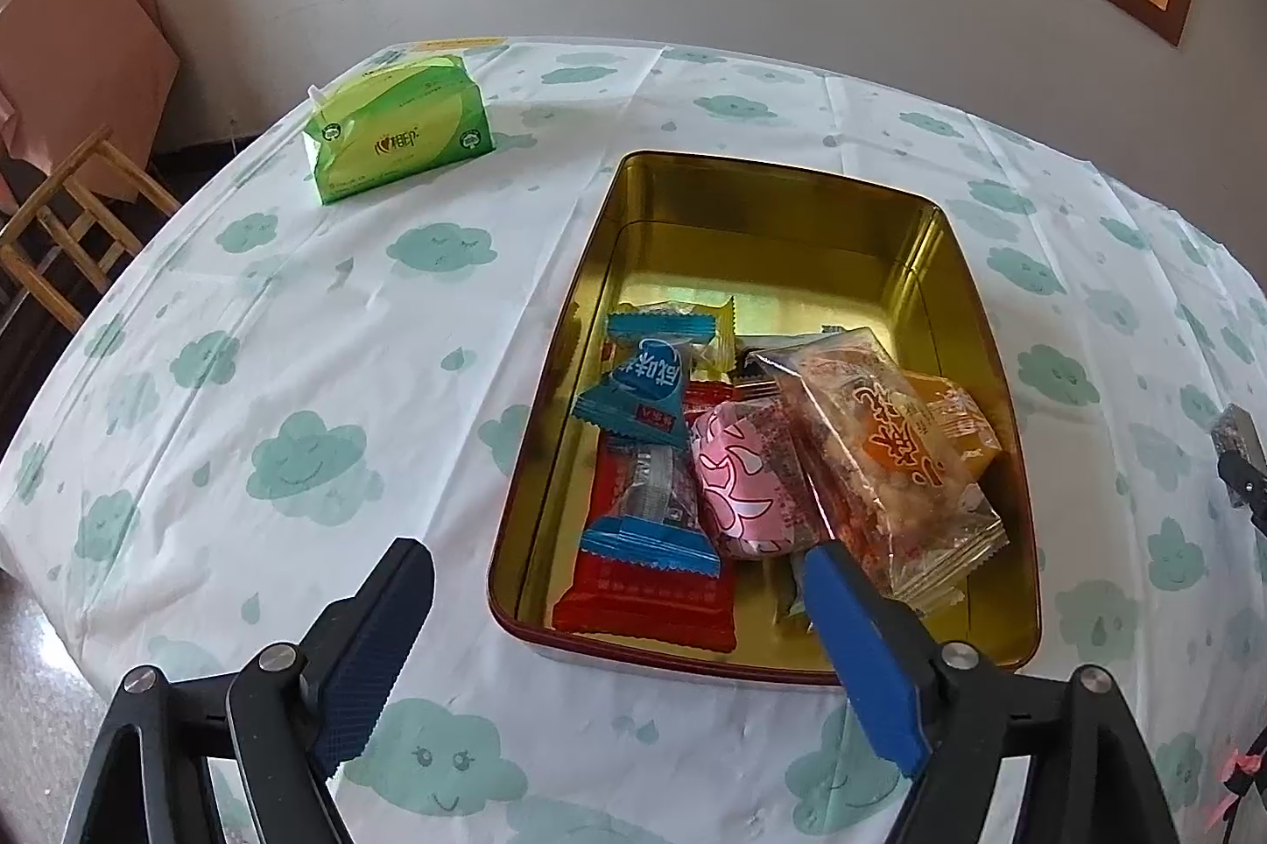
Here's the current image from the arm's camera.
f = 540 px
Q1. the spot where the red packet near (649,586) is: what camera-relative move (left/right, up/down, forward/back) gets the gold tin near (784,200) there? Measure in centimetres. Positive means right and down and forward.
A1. -7.9, 17.0, -9.3

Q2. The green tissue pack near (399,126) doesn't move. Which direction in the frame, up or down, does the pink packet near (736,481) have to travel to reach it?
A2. up

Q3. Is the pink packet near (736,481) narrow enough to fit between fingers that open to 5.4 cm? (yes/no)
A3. Yes

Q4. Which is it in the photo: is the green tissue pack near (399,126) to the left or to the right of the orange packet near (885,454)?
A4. left

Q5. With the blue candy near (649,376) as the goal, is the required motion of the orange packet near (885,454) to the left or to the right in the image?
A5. left

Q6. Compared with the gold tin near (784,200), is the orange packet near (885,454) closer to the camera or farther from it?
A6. closer

